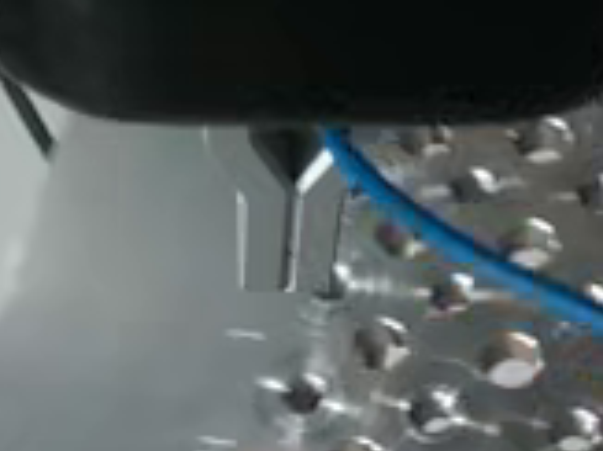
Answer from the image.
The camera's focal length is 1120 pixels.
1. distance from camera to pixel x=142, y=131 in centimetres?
Approx. 22 cm.
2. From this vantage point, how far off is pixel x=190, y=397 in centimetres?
Approx. 19 cm.
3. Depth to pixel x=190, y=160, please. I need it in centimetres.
Approx. 21 cm.
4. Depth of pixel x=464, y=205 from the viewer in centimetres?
Approx. 19 cm.
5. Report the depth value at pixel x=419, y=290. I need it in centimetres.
Approx. 19 cm.
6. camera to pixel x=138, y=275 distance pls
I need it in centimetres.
Approx. 20 cm.
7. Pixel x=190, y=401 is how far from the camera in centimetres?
Approx. 19 cm.
